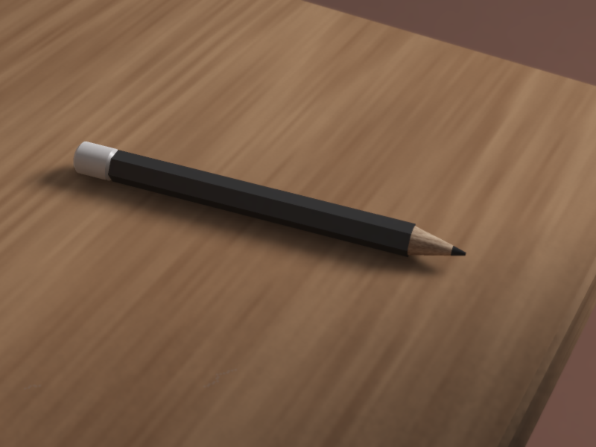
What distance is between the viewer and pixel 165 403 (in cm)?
29.5

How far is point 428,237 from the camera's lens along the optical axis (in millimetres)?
338

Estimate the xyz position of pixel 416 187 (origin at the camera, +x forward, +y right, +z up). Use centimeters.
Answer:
(37.0, 3.7, 1.1)

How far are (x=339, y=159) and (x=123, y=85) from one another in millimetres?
84

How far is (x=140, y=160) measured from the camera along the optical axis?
359mm

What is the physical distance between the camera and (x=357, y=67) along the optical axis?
42.4cm

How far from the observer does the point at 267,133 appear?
389 mm

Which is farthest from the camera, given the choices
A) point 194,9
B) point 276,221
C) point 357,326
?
point 194,9

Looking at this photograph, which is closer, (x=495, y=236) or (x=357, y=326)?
(x=357, y=326)

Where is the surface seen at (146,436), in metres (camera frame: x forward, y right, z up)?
(0.287, -0.037, -0.052)

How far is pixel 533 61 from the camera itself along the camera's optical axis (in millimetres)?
1720

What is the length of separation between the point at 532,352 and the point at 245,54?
16.8 cm

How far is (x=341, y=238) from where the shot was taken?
1.132 feet

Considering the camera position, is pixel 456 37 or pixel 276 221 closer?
pixel 276 221

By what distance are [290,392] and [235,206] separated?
7.1cm

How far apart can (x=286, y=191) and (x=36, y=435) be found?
10.6 cm

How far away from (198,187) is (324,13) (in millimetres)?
130

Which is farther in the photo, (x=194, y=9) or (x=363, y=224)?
(x=194, y=9)

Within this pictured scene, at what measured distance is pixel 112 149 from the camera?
1.187 feet

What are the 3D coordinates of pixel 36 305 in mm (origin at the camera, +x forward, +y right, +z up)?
(321, -71, -22)

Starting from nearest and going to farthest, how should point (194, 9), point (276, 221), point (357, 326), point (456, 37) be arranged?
point (357, 326), point (276, 221), point (194, 9), point (456, 37)

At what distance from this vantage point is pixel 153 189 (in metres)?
0.359
